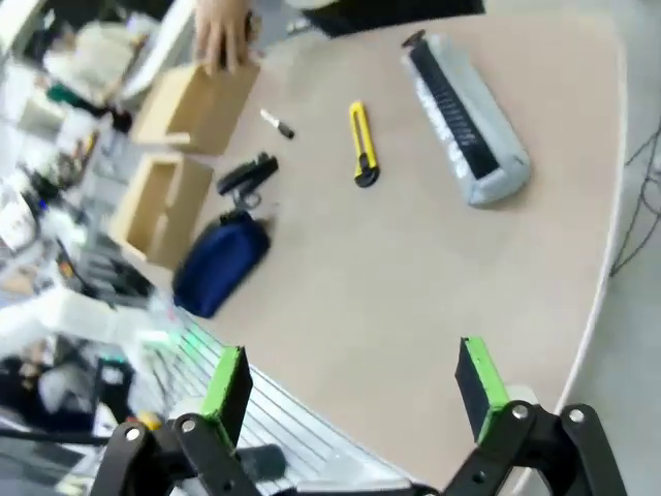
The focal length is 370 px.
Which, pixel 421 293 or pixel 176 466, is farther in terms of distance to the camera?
pixel 421 293

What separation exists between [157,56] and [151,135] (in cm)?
110.8

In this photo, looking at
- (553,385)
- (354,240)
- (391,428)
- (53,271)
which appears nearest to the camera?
(553,385)

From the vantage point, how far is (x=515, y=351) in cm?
33.0

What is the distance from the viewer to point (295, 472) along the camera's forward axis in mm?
621

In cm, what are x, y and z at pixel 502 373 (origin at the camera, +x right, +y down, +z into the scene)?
(16.9, 11.6, 33.3)

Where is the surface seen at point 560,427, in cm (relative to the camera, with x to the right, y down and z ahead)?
(6.4, 4.8, 8.3)

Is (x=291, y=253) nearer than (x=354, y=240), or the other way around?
(x=354, y=240)

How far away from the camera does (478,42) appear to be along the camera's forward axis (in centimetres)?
43.6

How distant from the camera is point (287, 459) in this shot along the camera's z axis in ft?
2.108

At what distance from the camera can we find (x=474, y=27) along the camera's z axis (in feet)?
1.465

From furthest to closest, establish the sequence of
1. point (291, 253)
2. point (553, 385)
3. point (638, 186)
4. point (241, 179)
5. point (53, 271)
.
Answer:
1. point (53, 271)
2. point (638, 186)
3. point (241, 179)
4. point (291, 253)
5. point (553, 385)

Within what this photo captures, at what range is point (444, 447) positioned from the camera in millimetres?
347

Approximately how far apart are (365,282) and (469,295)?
5.38 inches

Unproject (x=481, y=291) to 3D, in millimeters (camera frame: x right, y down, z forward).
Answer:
(157, 38, 369)

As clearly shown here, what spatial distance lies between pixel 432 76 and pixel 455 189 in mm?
132

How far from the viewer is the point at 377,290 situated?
451 millimetres

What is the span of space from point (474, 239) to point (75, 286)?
2.533 metres

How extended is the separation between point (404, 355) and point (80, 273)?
242.5 centimetres

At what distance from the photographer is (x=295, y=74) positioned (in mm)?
695

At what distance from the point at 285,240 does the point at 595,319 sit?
44.0 cm

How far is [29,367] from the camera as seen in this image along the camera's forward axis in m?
1.989

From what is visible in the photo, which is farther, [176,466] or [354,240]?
[354,240]
